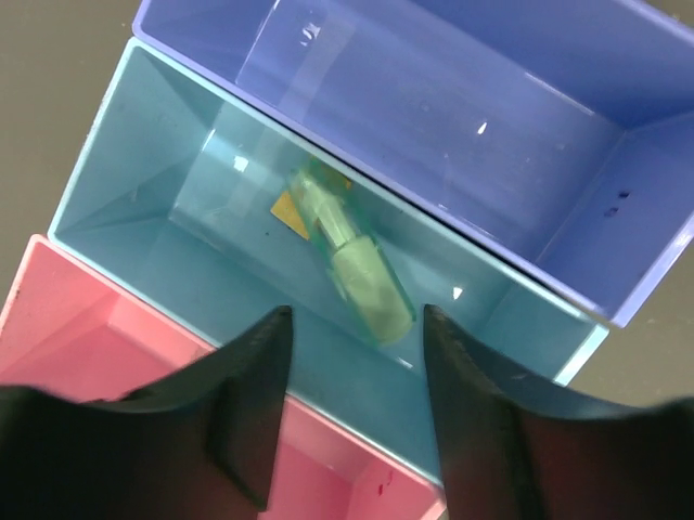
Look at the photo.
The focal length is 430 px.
Estimate how far from the lens pixel (309, 299) is. Measure in m. Round it. Just the number.
0.21
Say how far pixel (133, 121) is from pixel (228, 153). Measure in m. Round it. Just the number.
0.06
How far from pixel (108, 63) is pixel (562, 129)? Measure in m. Round it. Just the number.
0.21
At what distance from the camera does pixel (448, 294) appear? Measure in m. Round it. Just the number.
0.20
Would you say pixel (133, 121) sits under 0.28 metres away from the camera? Return a boolean.
True
What's the depth to pixel (228, 153)? Measure in m. Round it. Just the number.
0.20
the depth at pixel (108, 63)? Measure in m. Round it. Just the number.
0.20
